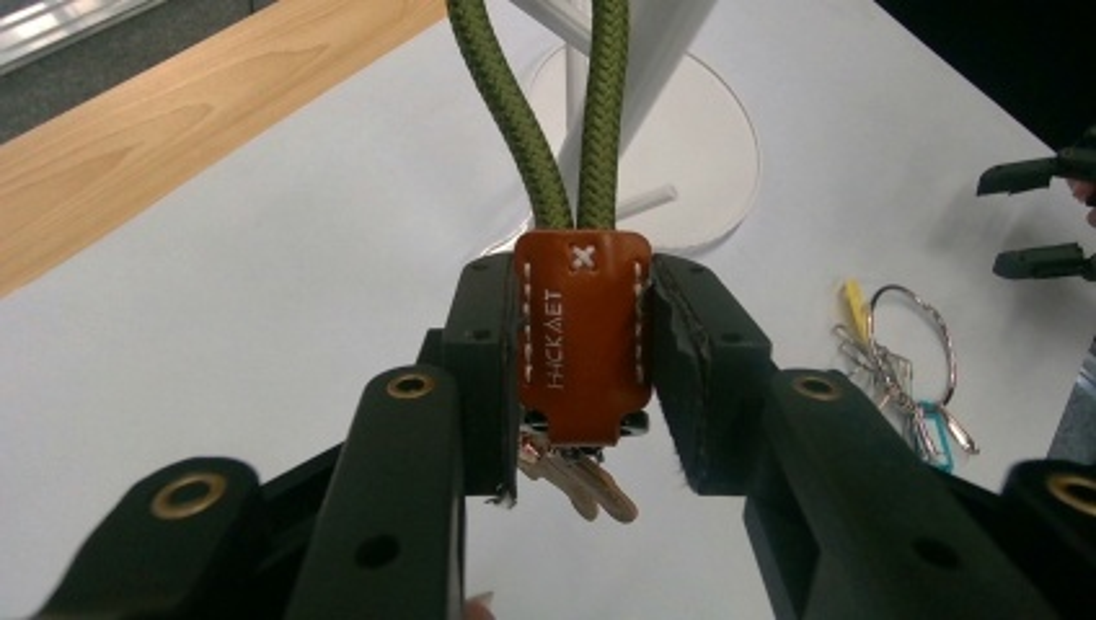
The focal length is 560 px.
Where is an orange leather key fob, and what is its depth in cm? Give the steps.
Pixel: (582, 267)
Opposite edges: (582, 231), (582, 445)
Apparent size = 445 - 231 = 214 px
Real size ≈ 3.7 cm
Distance from the camera = focal length · real size / apparent size = 560 · 3.7 / 214 = 9.7 cm
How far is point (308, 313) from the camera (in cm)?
29.5
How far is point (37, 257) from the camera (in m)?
0.29
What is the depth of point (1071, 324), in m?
0.43
